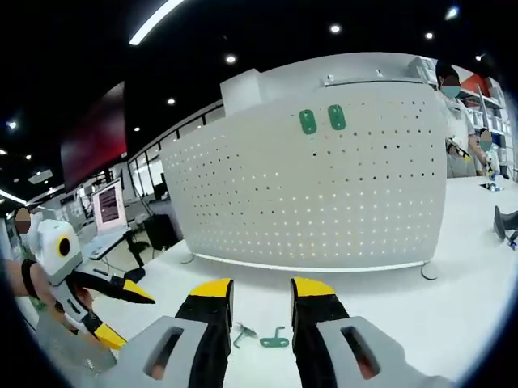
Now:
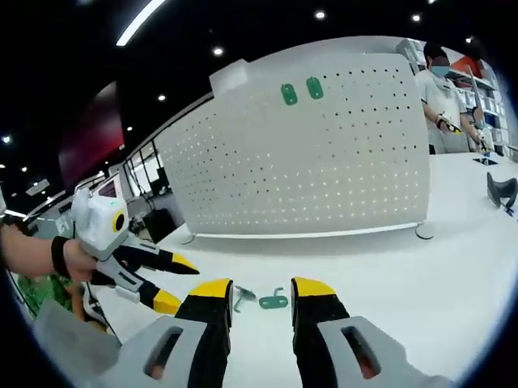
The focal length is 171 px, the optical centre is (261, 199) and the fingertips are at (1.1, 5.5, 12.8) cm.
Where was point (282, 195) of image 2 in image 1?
[287, 218]
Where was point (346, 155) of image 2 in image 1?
[362, 193]
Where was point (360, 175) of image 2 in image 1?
[373, 213]
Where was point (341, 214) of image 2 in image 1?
[348, 250]
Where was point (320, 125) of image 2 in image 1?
[337, 159]
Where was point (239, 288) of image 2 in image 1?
[240, 324]
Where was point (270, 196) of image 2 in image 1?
[275, 219]
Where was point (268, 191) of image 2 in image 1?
[273, 213]
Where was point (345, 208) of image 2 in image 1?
[353, 244]
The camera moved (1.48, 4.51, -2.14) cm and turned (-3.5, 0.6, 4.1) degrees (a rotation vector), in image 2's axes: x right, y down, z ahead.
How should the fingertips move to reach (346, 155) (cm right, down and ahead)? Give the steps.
Match in image 1: (362, 193)
Lens distortion: too large to triangulate
Estimated depth ≈ 28.8 cm
Right of the camera ≈ 16.1 cm
Down from the camera ≈ -8.4 cm
Offset = (right, down, depth) - fingertips = (16.1, -8.4, 28.8) - (1.1, 5.5, 12.8) = (15.0, -13.9, 16.0) cm
Would closing now pinch that exact spot? no
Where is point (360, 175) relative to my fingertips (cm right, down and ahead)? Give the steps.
Match in image 1: (373, 213)
Lens distortion: too large to triangulate
Estimated depth ≈ 29.1 cm
Right of the camera ≈ 19.2 cm
Down from the camera ≈ -4.7 cm
Offset = (right, down, depth) - fingertips = (19.2, -4.7, 29.1) - (1.1, 5.5, 12.8) = (18.1, -10.2, 16.3) cm
Would closing now pinch that exact spot? no
